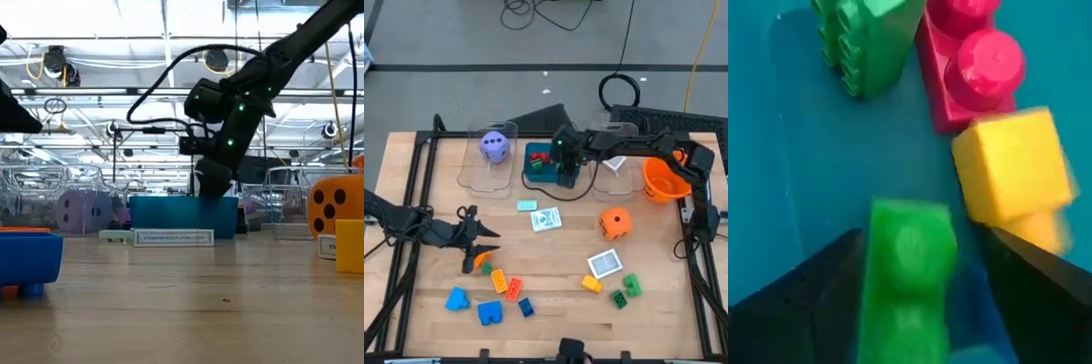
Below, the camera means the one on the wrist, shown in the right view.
Tell me the sideways offset of the red brick seen at (971,71) relative to the end effector. Report lengths in cm. Use a full sentence. For the fingers to line up with the red brick seen at (971,71), the hand should shift 2 centimetres to the right.
The yellow brick seen at (1013,172) is on the left or the right of the end effector? Use a full sentence. Relative to my fingers, the yellow brick seen at (1013,172) is on my right.
Still short of the yellow brick seen at (1013,172) after the jaws advance 4 centimetres straight ahead? (Y/N) N
What's the forward offset of the red brick seen at (971,71) from the fingertips along the tool axis (cm)? Use a full sentence. For the fingertips to be even with the red brick seen at (971,71), the arm must advance 3 centimetres.
